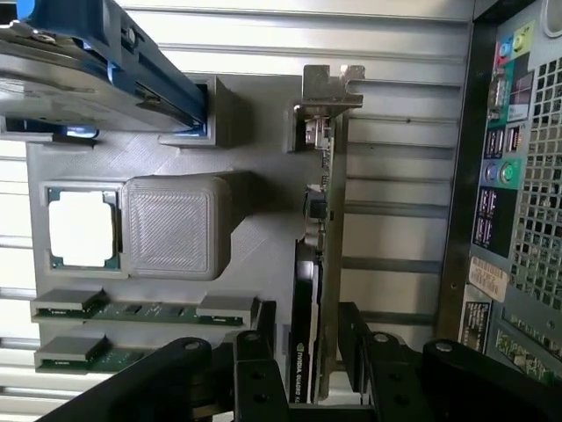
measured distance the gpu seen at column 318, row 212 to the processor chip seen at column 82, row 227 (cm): 16.3
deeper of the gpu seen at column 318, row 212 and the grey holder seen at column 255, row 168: grey holder
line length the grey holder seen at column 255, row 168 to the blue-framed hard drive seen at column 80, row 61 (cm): 14.3
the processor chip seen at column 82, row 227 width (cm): 4.3
